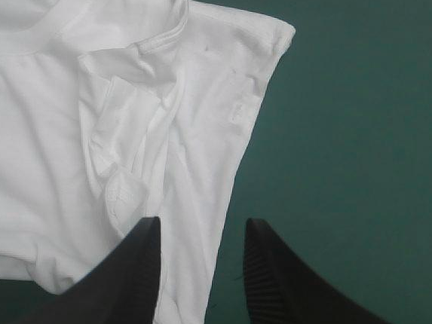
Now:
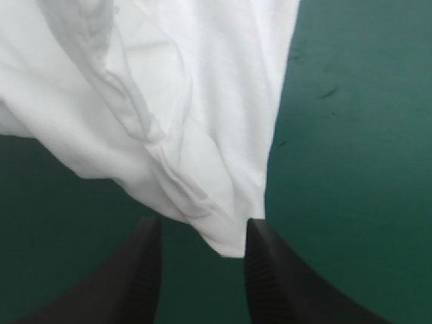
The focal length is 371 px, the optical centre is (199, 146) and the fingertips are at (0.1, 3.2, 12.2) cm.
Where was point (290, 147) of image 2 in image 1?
[218, 308]
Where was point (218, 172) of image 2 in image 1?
[176, 321]
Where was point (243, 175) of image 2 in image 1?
out of view
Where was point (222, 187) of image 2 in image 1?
out of view
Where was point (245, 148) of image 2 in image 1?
[192, 307]
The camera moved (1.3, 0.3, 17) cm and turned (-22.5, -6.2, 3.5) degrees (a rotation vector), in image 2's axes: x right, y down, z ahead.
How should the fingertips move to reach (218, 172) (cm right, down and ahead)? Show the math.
Match in image 1: (176, 321)
Lens distortion: small
Without the rotation = (176, 321) rotated by (22.5, 6.2, -3.5) degrees = (222, 164)
Parallax in y = 164 − 172 = -8 px, too small to triangulate
Depth by eye ≈ 16.1 cm
Right of the camera = (x − centre x) × depth / focal length = (218 − 199) × 16.1 / 371 = 0.8 cm
Down from the camera = (y − centre y) × depth / focal length = (172 − 146) × 16.1 / 371 = 1.1 cm
Offset = (right, down, depth) − fingertips = (0.8, 1.1, 16.1) − (0.1, 3.2, 12.2) = (0.7, -2.1, 3.9) cm
If I closed now, would that point be between the fingertips? no
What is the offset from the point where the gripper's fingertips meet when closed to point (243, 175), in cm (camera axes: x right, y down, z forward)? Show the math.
Match in image 1: out of view, so can't triangulate
Depth by eye ≈ 17.7 cm
Right of the camera = (x − centre x) × depth / focal length = (243 − 199) × 17.7 / 371 = 2.1 cm
Down from the camera = (y − centre y) × depth / focal length = (175 − 146) × 17.7 / 371 = 1.4 cm
Offset = (right, down, depth) − fingertips = (2.1, 1.4, 17.7) − (0.1, 3.2, 12.2) = (2.0, -1.8, 5.5) cm
If I closed now, would that point be between the fingertips? no
